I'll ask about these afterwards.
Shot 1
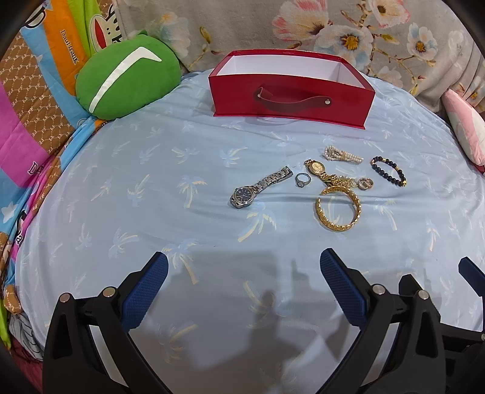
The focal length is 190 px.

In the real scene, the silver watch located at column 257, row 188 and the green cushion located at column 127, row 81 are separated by 516 millimeters, point to point.
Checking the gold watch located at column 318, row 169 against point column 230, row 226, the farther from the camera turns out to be the gold watch located at column 318, row 169.
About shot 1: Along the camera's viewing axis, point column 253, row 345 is 126 millimeters out.
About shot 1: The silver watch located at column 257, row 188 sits 228 millimeters from the camera.
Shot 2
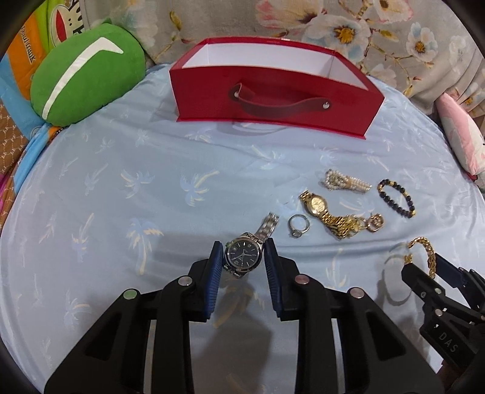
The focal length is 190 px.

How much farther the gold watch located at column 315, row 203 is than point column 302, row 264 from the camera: 28 millimeters.
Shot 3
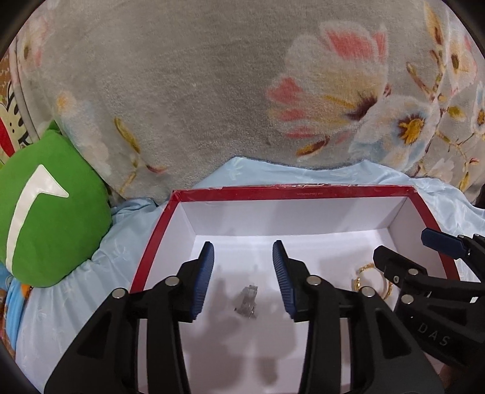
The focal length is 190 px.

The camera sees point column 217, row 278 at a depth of 222 millimeters.
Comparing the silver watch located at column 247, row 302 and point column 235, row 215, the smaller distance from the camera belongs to the silver watch located at column 247, row 302.
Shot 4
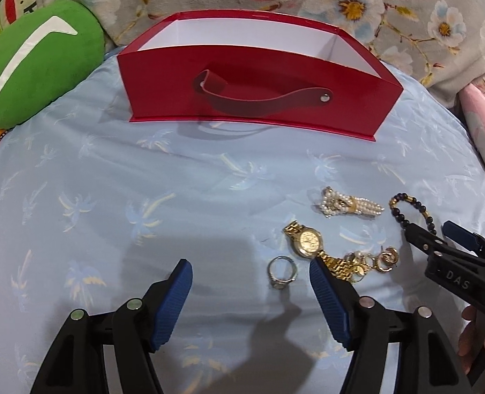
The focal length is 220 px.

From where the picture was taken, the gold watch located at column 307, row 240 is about 150 millimeters away.
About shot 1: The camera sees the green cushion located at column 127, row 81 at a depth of 396 millimeters.
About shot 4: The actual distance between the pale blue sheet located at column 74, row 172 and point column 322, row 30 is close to 468 millimeters.
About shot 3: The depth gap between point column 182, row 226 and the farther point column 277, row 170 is 54 millimeters.
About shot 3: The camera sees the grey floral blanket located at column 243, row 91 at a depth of 208 millimeters.
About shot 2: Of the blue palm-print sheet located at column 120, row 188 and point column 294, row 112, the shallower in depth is the blue palm-print sheet located at column 120, row 188.
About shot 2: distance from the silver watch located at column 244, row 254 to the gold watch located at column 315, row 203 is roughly 95 millimeters
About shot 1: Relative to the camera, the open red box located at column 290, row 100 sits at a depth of 311 millimeters.
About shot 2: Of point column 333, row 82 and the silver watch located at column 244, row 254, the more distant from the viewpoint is point column 333, row 82.
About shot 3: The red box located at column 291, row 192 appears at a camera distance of 205 millimeters.
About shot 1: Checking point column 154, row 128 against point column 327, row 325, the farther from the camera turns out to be point column 154, row 128.
